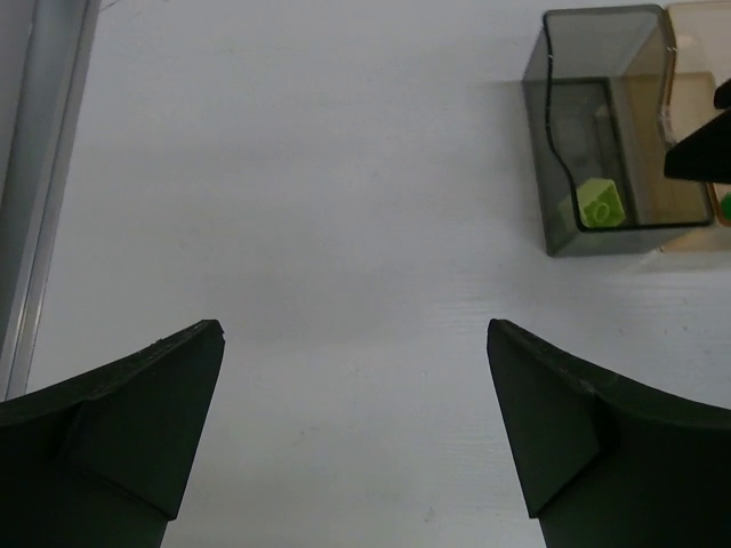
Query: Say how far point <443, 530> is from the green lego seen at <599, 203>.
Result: 24 centimetres
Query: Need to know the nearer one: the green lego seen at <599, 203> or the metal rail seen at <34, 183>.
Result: the green lego
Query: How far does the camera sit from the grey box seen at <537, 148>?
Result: 33 centimetres
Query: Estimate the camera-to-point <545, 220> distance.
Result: 32 centimetres
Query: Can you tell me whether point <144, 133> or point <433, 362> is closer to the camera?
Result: point <433, 362>
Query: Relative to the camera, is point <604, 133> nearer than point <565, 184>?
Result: no
